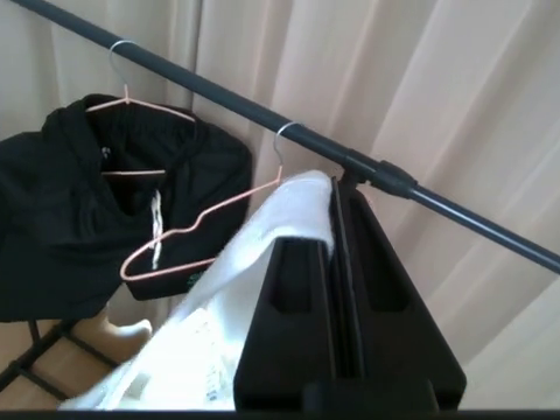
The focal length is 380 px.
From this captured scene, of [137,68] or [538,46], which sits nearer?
[538,46]

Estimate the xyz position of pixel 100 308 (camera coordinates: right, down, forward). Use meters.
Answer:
(-0.403, 0.223, 0.863)

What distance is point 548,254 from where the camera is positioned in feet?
1.35

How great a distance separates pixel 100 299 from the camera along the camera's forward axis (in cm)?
85.0

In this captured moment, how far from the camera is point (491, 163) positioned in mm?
628

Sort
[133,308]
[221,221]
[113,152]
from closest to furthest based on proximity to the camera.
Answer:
[113,152]
[221,221]
[133,308]

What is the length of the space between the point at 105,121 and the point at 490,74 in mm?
612

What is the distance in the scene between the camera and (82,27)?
0.55m

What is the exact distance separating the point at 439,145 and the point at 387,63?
0.576ft

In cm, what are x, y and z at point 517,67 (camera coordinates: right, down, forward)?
(36.0, -21.7, 54.8)

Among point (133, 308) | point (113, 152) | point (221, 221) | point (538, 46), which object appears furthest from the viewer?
point (133, 308)

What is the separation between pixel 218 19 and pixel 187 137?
228mm

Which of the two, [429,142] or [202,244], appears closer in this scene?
[429,142]

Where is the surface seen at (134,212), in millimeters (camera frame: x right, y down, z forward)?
(-256, 5, 678)

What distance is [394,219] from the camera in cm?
77.1

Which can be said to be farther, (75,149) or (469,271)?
(469,271)

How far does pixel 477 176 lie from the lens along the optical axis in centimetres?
65.0

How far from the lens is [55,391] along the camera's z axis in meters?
1.26

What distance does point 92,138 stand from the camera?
1.938 ft

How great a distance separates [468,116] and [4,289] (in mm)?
897

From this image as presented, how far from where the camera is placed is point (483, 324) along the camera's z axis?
0.80 m

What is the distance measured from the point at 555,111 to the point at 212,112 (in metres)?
0.60

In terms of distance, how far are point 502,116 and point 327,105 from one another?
0.30 metres
